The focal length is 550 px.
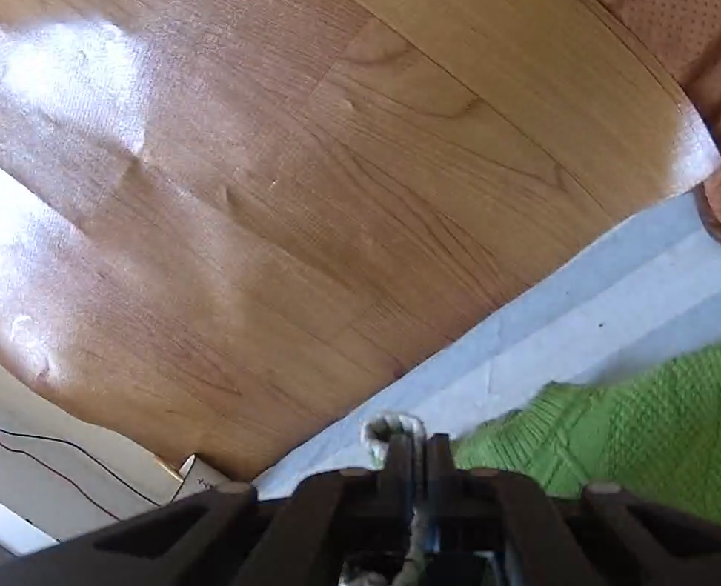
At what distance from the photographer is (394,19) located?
1.006 feet

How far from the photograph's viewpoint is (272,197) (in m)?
0.425

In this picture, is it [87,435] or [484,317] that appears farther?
[87,435]

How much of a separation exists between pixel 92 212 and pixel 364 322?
275mm

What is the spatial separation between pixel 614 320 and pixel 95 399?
630 mm

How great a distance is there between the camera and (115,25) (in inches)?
13.83

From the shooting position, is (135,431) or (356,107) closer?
(356,107)

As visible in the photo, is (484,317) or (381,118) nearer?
(381,118)

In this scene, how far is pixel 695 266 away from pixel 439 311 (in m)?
0.237

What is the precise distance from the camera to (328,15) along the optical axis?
1.033 feet

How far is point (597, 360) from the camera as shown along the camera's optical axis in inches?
10.88

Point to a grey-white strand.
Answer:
(393,424)

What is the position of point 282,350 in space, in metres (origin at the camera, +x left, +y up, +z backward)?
(0.075, -0.055, -0.530)

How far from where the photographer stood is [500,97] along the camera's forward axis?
1.069ft

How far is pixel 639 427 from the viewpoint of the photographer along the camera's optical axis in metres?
0.190

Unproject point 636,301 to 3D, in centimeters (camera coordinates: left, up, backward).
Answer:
(-15.1, -0.4, -27.7)

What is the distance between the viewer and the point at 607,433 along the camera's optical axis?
0.668 ft

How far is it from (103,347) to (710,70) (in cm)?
63.2
